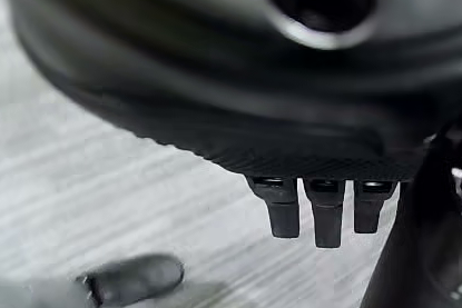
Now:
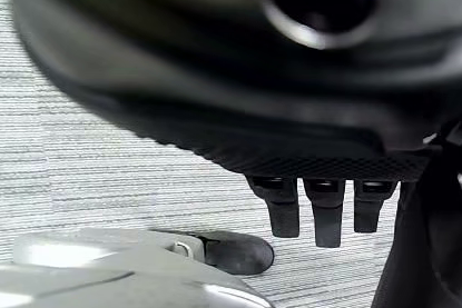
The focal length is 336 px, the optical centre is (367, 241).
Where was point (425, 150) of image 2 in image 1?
on the gripper
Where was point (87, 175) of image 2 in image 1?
out of view
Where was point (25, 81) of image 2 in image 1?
out of view
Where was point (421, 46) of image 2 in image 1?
on the gripper
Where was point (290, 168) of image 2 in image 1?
on the gripper
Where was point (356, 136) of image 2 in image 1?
on the gripper
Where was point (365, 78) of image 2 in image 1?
on the gripper
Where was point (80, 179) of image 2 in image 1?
out of view
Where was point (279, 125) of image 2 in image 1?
on the gripper
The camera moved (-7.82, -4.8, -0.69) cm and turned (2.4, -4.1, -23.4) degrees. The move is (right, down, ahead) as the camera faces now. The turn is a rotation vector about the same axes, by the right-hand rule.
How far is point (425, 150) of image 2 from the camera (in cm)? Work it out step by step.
Same point in image 1: it moves with the camera, so can't triangulate
Depth ≈ 7.5 cm
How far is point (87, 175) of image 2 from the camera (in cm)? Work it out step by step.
Same point in image 1: out of view, so can't triangulate
Depth ≈ 52.1 cm
